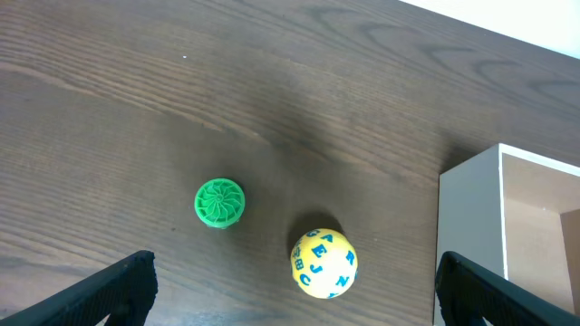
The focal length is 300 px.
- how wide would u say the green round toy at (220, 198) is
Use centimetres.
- Around 5.2 cm.
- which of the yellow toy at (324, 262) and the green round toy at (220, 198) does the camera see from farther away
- The green round toy.
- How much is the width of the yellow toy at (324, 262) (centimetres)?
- Around 6.1 cm.
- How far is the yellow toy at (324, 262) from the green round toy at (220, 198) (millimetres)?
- Around 124 mm.
